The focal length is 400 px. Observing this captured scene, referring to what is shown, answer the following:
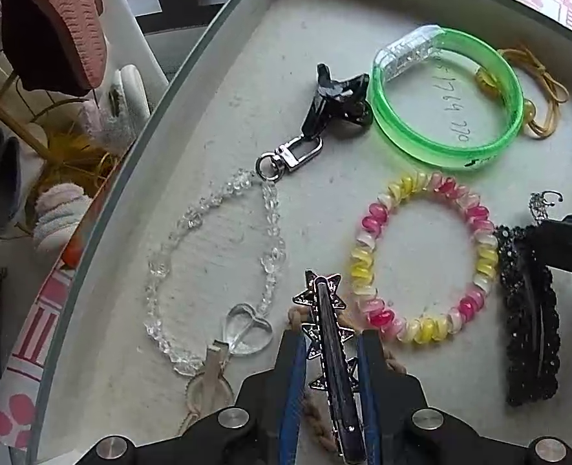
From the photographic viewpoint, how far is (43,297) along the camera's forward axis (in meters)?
0.142

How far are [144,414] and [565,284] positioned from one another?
199 mm

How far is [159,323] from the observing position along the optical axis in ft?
0.512

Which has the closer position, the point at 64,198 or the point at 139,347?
the point at 139,347

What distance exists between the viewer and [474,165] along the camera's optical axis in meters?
0.169

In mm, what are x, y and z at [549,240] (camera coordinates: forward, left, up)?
(135, -105, -3)

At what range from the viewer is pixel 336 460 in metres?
0.139

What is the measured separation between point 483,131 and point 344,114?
0.072 meters

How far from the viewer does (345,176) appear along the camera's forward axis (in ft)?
0.559

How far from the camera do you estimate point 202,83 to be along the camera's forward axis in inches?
6.77

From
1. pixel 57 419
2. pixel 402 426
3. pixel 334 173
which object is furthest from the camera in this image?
pixel 334 173

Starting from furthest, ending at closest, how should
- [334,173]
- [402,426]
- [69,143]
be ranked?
1. [69,143]
2. [334,173]
3. [402,426]

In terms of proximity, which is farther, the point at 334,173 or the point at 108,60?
the point at 108,60

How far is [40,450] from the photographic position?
0.115 meters

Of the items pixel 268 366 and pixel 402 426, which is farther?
pixel 268 366

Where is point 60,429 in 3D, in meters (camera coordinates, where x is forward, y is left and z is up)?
(0.129, 0.094, -0.078)

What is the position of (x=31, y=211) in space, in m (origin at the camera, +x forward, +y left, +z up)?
(0.581, 0.437, 0.036)

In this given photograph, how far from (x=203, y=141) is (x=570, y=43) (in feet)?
0.690

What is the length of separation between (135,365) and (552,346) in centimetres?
17.9

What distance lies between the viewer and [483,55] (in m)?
0.173

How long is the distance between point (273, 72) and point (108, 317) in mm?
138

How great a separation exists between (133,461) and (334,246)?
11.6 centimetres

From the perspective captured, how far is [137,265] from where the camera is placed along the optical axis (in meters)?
0.162
